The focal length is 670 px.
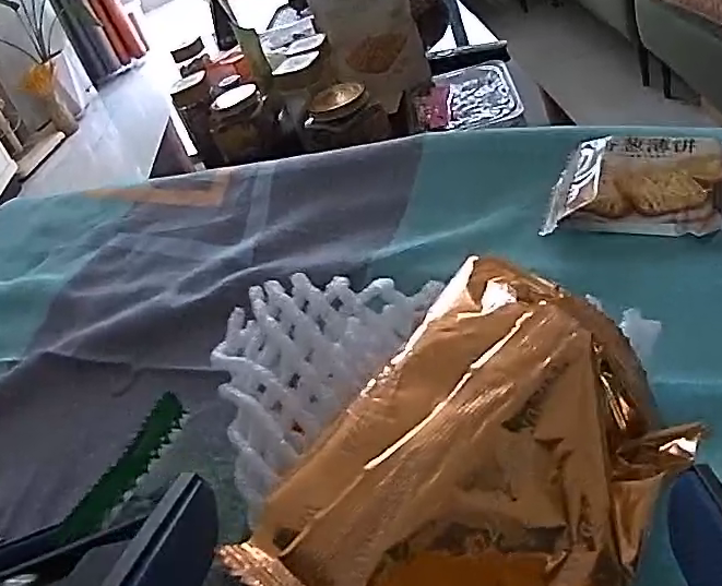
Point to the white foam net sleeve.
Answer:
[314,349]

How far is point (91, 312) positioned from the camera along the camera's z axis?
286 mm

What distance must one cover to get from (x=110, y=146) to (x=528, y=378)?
2900 mm

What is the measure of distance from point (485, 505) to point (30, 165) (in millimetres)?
3250

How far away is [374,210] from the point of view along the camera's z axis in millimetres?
265

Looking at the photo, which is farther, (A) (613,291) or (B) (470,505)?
(A) (613,291)

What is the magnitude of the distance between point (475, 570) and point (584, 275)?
0.117 m

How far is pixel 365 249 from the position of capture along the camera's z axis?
24.9cm

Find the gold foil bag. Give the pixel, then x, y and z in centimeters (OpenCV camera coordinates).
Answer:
(477,480), at (2.1, 3.4, 11.7)

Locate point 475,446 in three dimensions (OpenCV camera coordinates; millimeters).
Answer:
(21, 28, 120)

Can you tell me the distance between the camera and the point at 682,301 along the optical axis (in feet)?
0.590

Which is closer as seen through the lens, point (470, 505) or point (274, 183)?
point (470, 505)

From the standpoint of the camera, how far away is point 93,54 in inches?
133.62

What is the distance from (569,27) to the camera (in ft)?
6.560

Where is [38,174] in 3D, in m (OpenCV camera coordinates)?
(-1.507, -0.550, 2.837)

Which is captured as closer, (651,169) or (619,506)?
(619,506)

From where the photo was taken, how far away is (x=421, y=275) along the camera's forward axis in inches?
8.93

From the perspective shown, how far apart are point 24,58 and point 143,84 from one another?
0.667 meters

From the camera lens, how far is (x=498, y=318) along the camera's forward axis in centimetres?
14.4
